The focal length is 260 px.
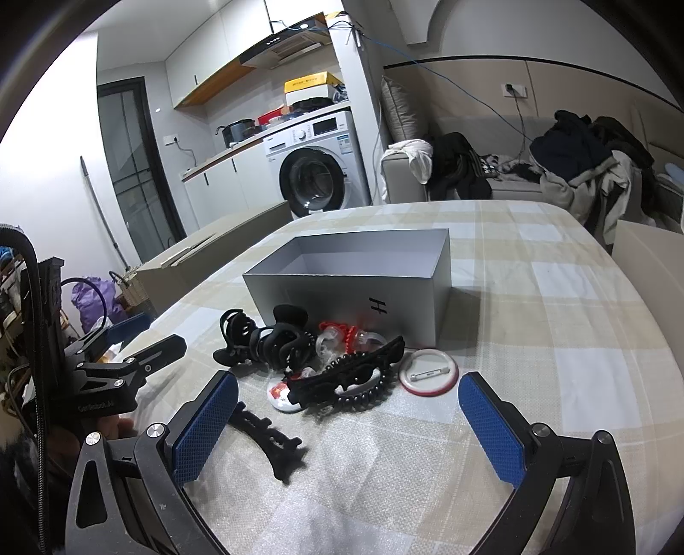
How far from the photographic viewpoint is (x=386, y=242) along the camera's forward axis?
26.9 centimetres

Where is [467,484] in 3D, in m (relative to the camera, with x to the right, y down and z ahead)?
(0.063, 0.100, 0.103)

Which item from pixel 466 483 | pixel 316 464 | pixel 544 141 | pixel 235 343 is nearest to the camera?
pixel 466 483

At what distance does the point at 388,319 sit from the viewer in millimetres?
198

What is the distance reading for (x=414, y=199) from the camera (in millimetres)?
1130

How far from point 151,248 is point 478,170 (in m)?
2.551

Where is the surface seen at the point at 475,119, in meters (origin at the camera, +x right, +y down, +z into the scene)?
(0.773, -1.087, 1.214)

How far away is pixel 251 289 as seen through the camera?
0.833 ft

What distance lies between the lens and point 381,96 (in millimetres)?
1141

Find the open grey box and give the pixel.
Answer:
[354, 299]

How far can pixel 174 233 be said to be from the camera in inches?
80.21

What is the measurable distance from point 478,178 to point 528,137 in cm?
52.6

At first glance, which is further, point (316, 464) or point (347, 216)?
point (347, 216)

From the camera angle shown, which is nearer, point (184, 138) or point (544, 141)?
point (544, 141)

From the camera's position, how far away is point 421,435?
0.453 feet

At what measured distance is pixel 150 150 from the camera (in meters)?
1.590

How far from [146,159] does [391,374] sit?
268.1 centimetres

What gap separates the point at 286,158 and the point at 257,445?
1604 mm
